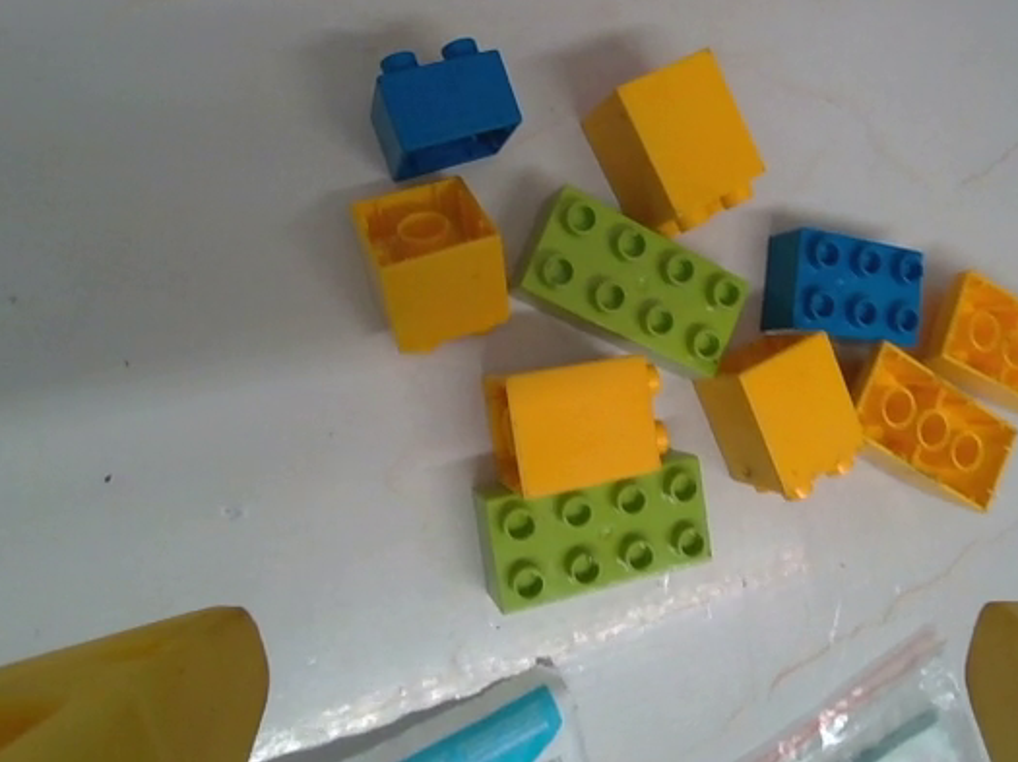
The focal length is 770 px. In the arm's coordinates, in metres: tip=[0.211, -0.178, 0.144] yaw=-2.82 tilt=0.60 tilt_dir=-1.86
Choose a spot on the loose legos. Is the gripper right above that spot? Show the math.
Loose legos: pixel (621, 363)
Spot straight below the gripper: (447, 502)
Offset right in the image ≈ 0.040 m
Offset up in the image ≈ 0.037 m
Image right, in the arm's axes = (cos(yaw), sin(yaw)) = (cos(-2.82), sin(-2.82)) = (-0.949, -0.316)
Image up, in the arm's axes = (-sin(yaw), cos(yaw)) = (0.316, -0.949)
Move = offset right · image right + offset up · image up = 0.040 · (-0.949, -0.316) + 0.037 · (0.316, -0.949) = (-0.026, -0.048) m
New position = tip + move = (0.211, -0.178) + (-0.026, -0.048) = (0.185, -0.226) m
Length of the move = √((-0.026)² + (-0.048)²) = 0.055 m
Lined up (within 0.02 m)? 0.055 ≥ 0.02, so no
